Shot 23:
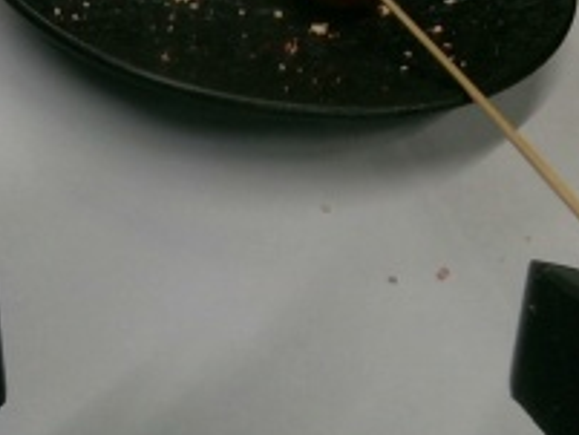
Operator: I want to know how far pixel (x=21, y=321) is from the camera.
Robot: 13.4 cm
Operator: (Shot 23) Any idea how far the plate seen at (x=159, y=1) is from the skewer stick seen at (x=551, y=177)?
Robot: 13.2 cm
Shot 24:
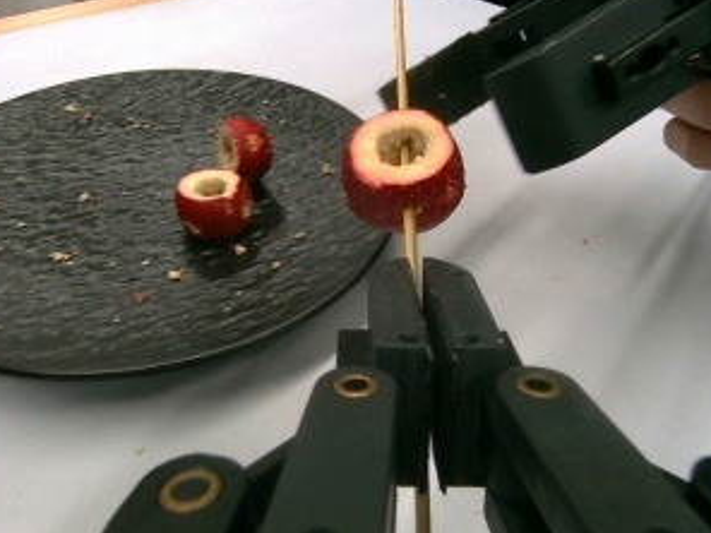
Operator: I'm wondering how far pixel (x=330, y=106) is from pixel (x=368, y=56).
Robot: 13.6 cm
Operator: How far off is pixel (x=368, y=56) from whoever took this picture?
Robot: 39.2 cm
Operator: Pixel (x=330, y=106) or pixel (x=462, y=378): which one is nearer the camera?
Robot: Pixel (x=462, y=378)
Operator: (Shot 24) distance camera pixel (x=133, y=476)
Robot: 15.3 cm
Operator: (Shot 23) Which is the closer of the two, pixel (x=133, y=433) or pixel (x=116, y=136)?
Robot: Pixel (x=133, y=433)
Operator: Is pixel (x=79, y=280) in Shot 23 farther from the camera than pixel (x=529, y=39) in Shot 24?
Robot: Nope
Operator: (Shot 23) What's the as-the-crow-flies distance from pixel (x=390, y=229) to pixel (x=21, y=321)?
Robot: 9.9 cm
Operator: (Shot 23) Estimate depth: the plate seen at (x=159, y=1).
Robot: 20.1 cm
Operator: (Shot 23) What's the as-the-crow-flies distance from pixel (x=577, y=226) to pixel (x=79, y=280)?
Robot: 14.0 cm
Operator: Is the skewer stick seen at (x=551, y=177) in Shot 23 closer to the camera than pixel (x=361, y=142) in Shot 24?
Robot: Nope
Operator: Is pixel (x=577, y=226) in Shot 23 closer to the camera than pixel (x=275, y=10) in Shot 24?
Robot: Yep
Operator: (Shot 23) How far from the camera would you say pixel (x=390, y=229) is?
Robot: 17.6 cm
